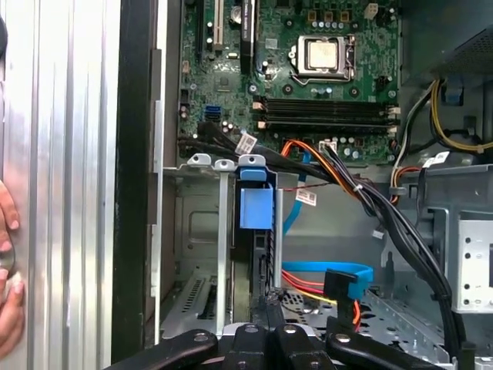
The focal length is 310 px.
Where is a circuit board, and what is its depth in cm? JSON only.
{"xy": [214, 81], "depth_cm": 33.7}
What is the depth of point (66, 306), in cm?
35.2
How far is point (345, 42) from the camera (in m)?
0.340
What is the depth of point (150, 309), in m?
0.188
